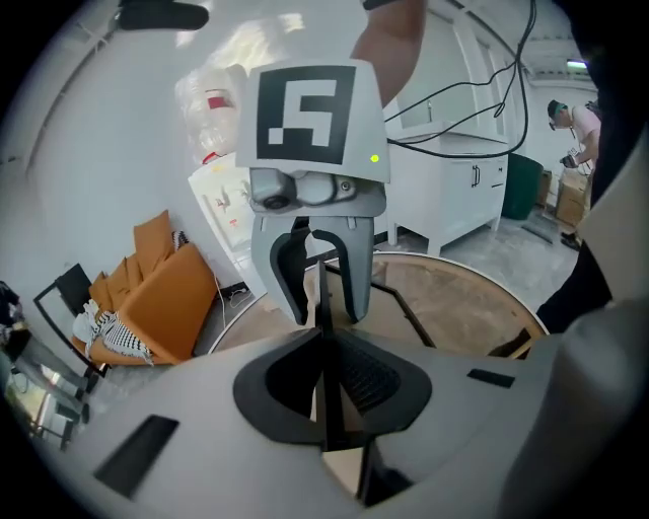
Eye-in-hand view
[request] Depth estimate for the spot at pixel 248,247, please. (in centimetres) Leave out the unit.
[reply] 68.8
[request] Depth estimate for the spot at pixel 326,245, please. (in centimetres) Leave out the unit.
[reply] 117.2
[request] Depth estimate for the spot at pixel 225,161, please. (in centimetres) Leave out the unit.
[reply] 49.5
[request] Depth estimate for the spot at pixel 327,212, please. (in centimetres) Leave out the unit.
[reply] 11.3
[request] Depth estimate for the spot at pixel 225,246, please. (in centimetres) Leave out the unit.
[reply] 65.1
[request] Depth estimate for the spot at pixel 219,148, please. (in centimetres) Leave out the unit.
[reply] 50.5
